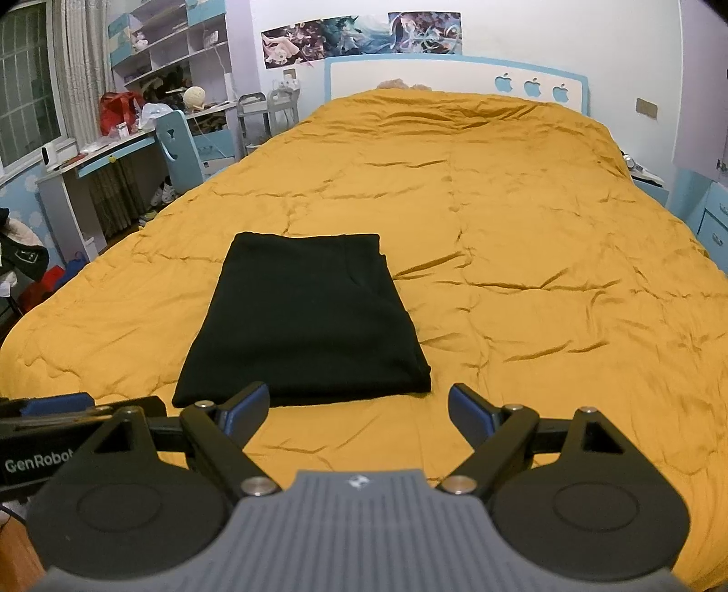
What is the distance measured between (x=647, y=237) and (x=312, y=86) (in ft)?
6.626

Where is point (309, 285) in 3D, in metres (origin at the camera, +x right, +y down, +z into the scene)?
(-0.062, -0.028, 0.423)

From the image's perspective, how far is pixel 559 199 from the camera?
76.6cm

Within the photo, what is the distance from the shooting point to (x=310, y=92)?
6.114 feet

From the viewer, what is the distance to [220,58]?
1.634 m

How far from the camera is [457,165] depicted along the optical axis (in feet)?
3.342

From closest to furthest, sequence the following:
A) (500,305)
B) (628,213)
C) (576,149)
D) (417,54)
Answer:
1. (500,305)
2. (628,213)
3. (576,149)
4. (417,54)

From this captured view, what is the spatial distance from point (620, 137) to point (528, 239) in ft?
5.883

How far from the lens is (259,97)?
1.694 m

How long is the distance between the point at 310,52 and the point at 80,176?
1633 mm

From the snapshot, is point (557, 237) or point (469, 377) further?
point (557, 237)

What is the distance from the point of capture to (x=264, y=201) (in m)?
0.798

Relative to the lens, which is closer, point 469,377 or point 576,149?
point 469,377

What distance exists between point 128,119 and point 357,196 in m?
2.259

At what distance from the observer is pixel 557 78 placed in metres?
1.370

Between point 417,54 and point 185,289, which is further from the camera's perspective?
point 417,54

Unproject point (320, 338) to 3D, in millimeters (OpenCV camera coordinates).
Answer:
(-39, 30, 337)

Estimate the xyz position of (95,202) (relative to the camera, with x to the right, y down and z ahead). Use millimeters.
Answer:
(-2087, -832, 2006)

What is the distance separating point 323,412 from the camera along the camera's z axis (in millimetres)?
285

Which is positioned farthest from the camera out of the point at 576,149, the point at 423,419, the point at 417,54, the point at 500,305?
the point at 417,54

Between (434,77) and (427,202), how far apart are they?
141.6 centimetres

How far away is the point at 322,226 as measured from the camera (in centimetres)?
66.6

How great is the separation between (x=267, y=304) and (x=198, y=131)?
79.93 inches
